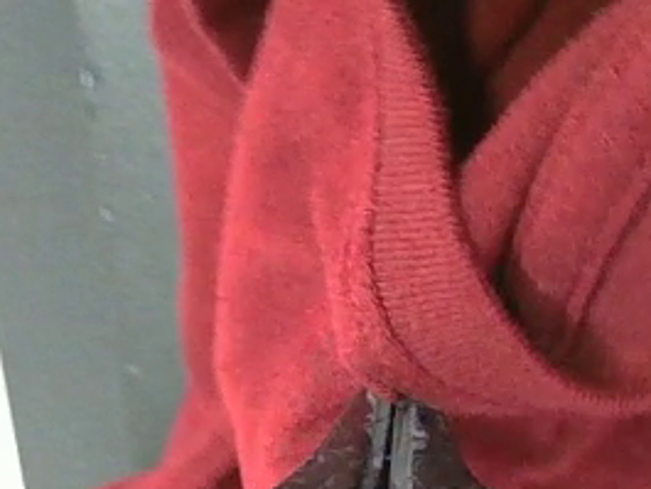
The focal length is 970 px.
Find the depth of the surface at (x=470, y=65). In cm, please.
Its depth is about 14.8 cm.
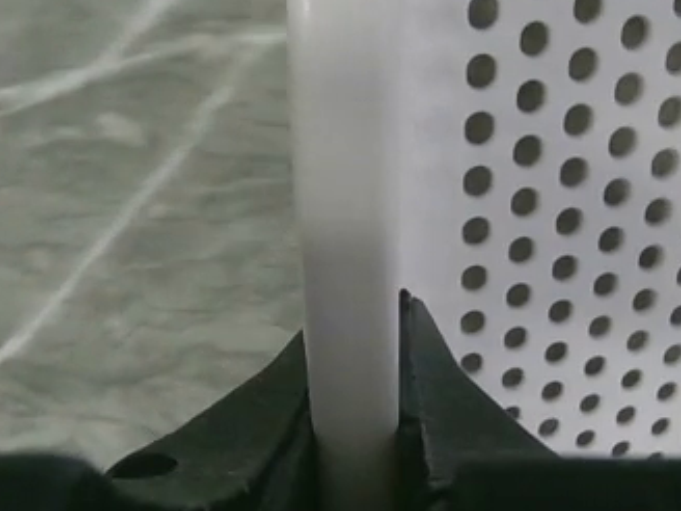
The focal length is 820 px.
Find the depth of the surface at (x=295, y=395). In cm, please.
Its depth is about 9.8 cm.
